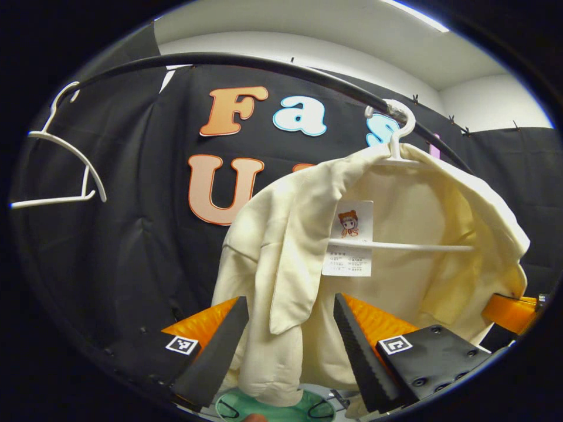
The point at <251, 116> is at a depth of 71 centimeters.
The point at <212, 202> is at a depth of 72 centimeters.
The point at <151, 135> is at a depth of 66 centimeters.
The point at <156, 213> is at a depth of 74 centimeters.
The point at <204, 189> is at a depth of 72 centimeters.
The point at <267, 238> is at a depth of 19 centimeters.
